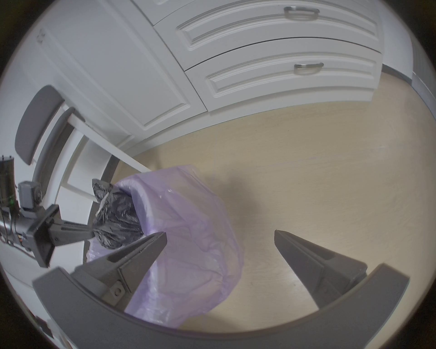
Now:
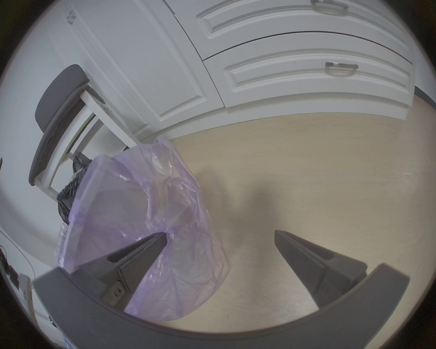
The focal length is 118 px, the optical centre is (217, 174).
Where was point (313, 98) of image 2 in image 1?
[284, 95]
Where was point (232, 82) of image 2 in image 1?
[212, 89]
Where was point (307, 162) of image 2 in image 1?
[284, 152]
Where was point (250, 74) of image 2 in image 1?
[229, 81]
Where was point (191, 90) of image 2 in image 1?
[174, 99]
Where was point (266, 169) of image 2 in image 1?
[253, 163]
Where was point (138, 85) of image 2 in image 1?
[119, 99]
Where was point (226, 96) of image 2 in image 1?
[208, 101]
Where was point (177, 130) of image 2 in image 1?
[163, 137]
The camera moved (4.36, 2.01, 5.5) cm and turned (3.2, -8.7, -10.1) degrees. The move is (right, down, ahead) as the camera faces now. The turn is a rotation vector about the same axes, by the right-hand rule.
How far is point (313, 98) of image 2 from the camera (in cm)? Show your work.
Match in image 1: (284, 95)
Lens distortion: too large to triangulate
Depth by eye: about 26.6 cm
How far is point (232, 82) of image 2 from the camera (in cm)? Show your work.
Match in image 1: (212, 89)
Lens distortion: too large to triangulate
Depth by eye: about 31.5 cm
